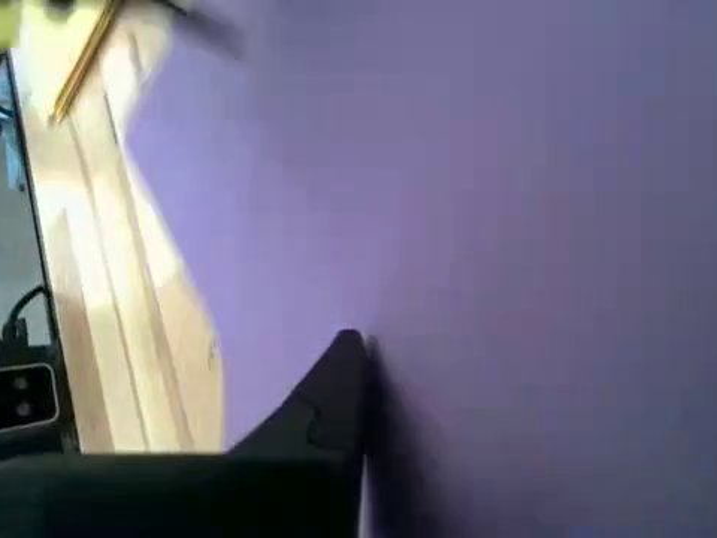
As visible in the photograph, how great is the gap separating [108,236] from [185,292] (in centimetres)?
9.5

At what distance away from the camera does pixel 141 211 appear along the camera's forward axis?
0.281 m

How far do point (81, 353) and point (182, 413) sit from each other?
128 mm

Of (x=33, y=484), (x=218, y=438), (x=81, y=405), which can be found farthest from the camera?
(x=81, y=405)

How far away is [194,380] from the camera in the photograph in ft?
0.800

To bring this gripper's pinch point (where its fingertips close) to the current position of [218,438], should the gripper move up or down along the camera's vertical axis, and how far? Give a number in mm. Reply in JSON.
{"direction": "down", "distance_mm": 63}

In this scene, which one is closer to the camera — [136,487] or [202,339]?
[136,487]

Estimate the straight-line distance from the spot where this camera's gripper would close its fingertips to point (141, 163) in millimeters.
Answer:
221

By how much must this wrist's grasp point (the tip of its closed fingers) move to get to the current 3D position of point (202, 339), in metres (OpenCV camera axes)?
(-0.083, 0.016, 0.131)

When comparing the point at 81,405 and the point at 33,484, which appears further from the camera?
the point at 81,405

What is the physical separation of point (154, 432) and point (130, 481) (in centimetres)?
26.4

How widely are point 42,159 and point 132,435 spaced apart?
0.245 metres

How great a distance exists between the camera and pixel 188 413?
246 millimetres

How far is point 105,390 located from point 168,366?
7.9 cm

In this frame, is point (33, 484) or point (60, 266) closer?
point (33, 484)

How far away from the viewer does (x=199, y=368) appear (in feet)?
0.792

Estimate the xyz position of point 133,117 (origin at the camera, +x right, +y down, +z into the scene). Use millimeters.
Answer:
(-132, -89, 278)

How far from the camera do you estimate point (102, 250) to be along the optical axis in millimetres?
311

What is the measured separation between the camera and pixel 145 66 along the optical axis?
0.923 feet

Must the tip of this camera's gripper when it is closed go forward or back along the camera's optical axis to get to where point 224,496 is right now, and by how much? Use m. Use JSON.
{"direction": "back", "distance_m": 0.075}

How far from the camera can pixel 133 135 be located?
27.5 cm

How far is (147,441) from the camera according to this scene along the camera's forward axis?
27.1 cm

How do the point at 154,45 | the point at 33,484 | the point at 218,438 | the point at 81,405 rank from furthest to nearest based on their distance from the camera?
the point at 81,405 → the point at 154,45 → the point at 218,438 → the point at 33,484

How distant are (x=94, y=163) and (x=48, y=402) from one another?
0.555ft

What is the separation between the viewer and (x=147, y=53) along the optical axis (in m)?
0.281

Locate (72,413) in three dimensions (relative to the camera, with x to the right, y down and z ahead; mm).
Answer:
(-204, 103, 333)

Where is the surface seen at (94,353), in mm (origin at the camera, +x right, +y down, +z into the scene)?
(-176, 56, 314)
